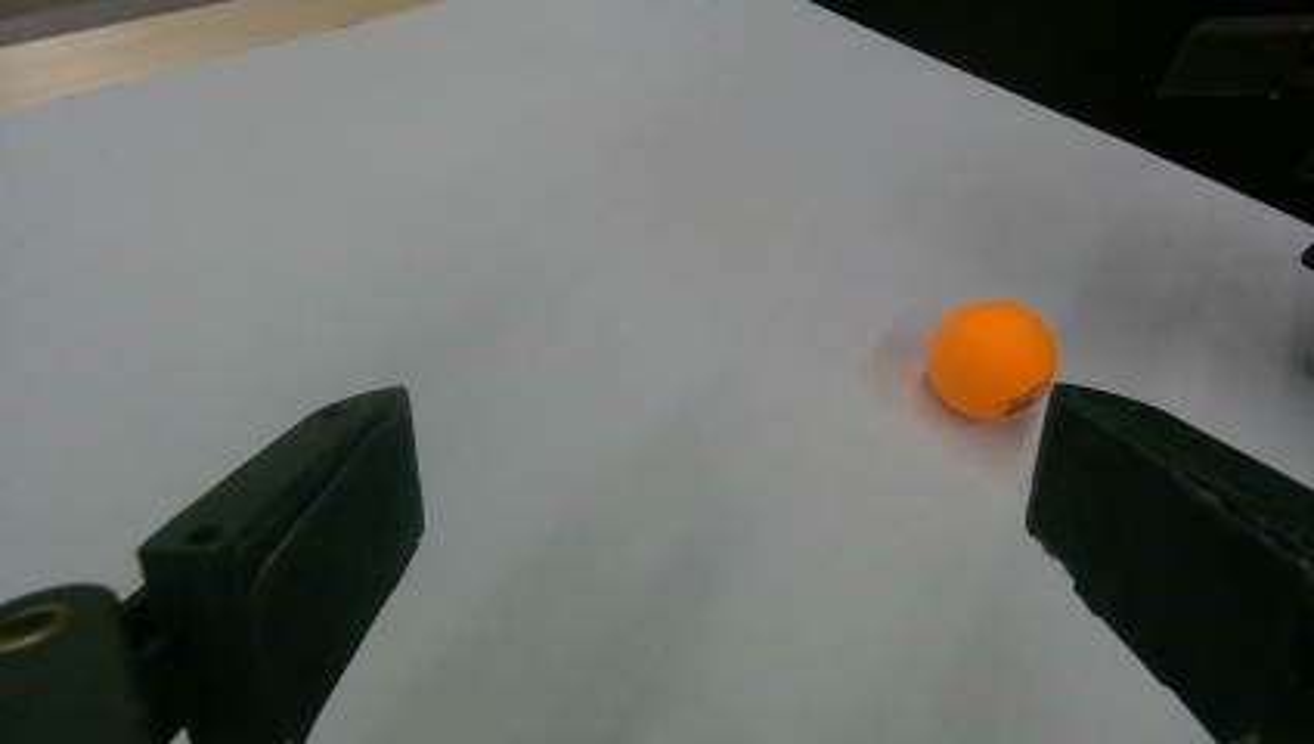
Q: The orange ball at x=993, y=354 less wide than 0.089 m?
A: yes
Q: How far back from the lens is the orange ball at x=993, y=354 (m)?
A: 0.212
